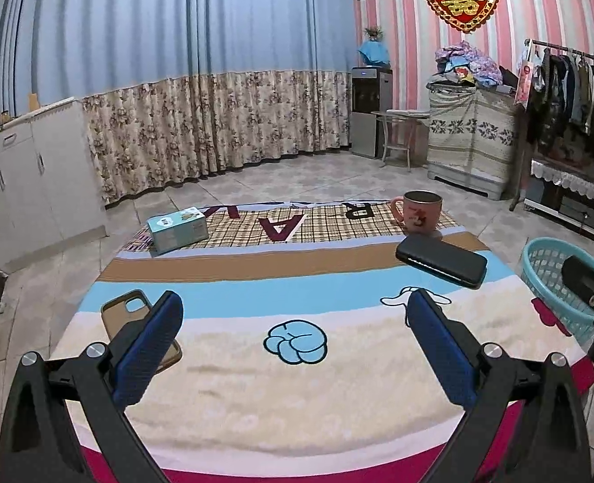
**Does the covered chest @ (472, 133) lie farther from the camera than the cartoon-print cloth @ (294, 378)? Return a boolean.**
true

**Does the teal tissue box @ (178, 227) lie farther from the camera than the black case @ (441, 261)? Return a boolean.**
true

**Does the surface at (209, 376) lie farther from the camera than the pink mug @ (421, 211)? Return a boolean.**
false

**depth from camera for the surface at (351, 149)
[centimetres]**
approx. 312.2 centimetres

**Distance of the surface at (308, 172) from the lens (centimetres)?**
approx. 250.0 centimetres

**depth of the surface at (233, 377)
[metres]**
approx. 0.262 metres

